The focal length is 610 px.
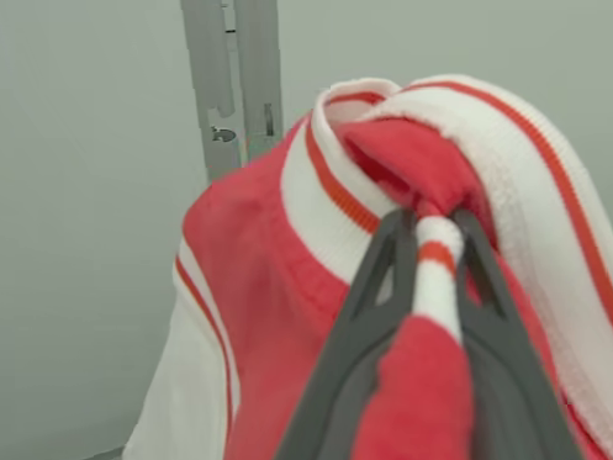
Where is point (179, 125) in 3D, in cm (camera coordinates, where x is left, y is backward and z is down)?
(11.4, -57.5, -9.8)

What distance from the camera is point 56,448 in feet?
2.47

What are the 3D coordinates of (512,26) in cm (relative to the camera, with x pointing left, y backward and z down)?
(-21.8, -60.4, -21.8)

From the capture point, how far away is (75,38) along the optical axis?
51.0 cm

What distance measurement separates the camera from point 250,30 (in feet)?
1.77

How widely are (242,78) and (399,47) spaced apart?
0.16 metres

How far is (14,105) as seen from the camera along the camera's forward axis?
528 millimetres

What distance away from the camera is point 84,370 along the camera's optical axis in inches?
27.70

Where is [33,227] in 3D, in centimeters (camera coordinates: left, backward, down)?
(24.3, -59.3, -0.4)

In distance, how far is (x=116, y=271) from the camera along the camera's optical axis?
2.121 feet

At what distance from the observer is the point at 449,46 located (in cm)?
59.8

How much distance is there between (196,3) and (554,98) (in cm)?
41.6

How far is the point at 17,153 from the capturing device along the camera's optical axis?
21.71 inches

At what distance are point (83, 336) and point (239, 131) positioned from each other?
10.89 inches

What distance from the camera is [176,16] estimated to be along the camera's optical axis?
520 millimetres
